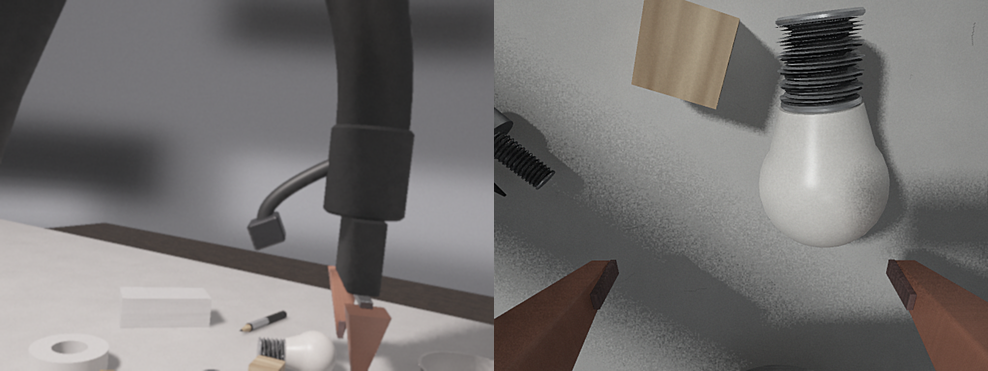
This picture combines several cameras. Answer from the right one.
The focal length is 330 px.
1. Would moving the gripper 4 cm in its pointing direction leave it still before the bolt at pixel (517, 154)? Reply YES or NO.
NO
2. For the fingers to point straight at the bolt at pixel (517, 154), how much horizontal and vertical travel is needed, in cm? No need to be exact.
left: 9, up: 4
